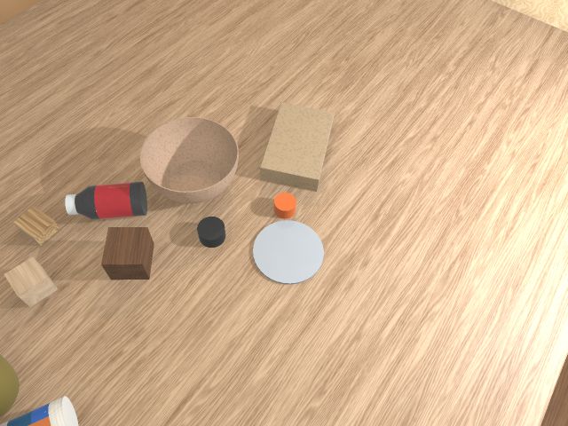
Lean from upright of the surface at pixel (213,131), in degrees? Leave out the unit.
12

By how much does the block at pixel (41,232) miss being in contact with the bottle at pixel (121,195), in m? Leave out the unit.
0.02

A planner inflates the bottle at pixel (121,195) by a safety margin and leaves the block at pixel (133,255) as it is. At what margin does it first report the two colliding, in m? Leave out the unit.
0.03

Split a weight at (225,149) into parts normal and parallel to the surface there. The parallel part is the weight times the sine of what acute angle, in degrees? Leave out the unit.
66

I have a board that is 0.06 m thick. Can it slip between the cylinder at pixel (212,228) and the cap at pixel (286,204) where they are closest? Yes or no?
yes

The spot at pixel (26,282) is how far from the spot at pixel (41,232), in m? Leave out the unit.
0.09

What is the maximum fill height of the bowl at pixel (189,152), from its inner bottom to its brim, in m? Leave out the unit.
0.07

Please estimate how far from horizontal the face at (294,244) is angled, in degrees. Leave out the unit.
0

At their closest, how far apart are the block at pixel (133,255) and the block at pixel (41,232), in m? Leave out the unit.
0.09

